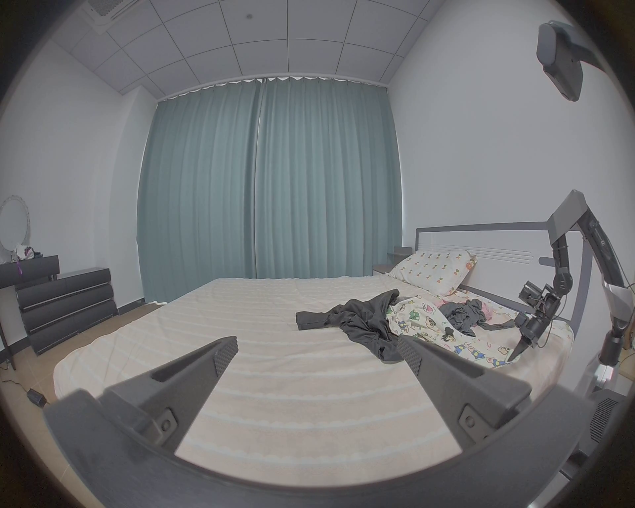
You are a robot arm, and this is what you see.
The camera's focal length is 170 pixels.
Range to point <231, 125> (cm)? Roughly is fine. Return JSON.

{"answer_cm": 159}

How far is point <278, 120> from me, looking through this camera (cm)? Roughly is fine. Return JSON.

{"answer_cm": 165}

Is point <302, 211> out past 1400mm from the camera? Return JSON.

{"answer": true}

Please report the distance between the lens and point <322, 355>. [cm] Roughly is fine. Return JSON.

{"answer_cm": 49}

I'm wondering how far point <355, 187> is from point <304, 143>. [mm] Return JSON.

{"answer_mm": 756}

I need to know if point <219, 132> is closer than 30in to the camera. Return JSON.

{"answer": false}

